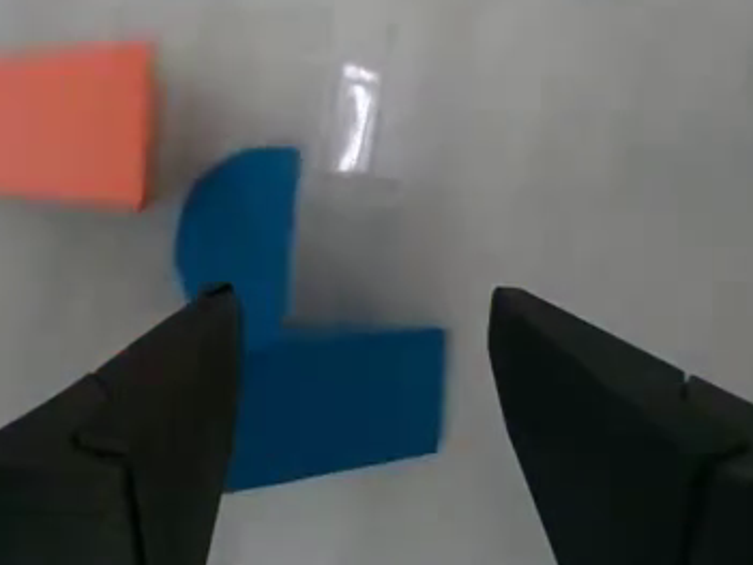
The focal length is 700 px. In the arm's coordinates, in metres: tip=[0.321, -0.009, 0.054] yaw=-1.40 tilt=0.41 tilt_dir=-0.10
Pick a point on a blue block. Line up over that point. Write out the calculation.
Blue block: at (333, 402)
Going straight down, the gripper lands at: (325, 286)
Gap right in the picture ≈ 0.000 m
Gap up in the picture ≈ -0.023 m
Picture right, in the arm's axes = (cos(yaw), sin(yaw)) = (cos(-1.40), sin(-1.40)) = (0.170, -0.985)
Picture up, in the arm's axes = (-sin(yaw), cos(yaw)) = (0.985, 0.170)
Move = gap right * picture right + gap up * picture up = 0.000 * (0.170, -0.985) + (-0.023) * (0.985, 0.170) = (-0.023, -0.004) m
Target = tip + move = (0.321, -0.009) + (-0.023, -0.004) = (0.298, -0.013) m
Distance to move = sqrt((-0.023)^2 + (-0.004)^2) = 0.023 m
Lined up to begin with (within 0.02 m)? 0.023 >= 0.02, so no
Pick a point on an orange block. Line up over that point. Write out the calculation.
Orange block: at (61, 123)
Going straight down, the gripper lands at: (325, 286)
Gap right in the picture ≈ -0.053 m
Gap up in the picture ≈ 0.034 m
Picture right, in the arm's axes = (cos(yaw), sin(yaw)) = (cos(-1.40), sin(-1.40)) = (0.170, -0.985)
Picture up, in the arm's axes = (-sin(yaw), cos(yaw)) = (0.985, 0.170)
Move = gap right * picture right + gap up * picture up = -0.053 * (0.170, -0.985) + 0.034 * (0.985, 0.170) = (0.024, 0.058) m
Target = tip + move = (0.321, -0.009) + (0.024, 0.058) = (0.345, 0.049) m
Distance to move = sqrt(0.024^2 + 0.058^2) = 0.063 m
Lined up to begin with (within 0.02 m)? 0.063 >= 0.02, so no
